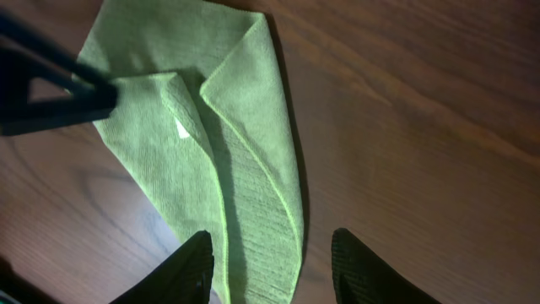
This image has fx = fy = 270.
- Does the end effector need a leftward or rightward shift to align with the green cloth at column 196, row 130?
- left
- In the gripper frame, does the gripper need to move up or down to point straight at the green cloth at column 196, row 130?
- down
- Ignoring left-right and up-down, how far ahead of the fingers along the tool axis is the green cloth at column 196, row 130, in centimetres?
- 18.5 centimetres
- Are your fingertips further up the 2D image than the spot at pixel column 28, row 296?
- yes
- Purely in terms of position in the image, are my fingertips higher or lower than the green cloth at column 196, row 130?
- lower
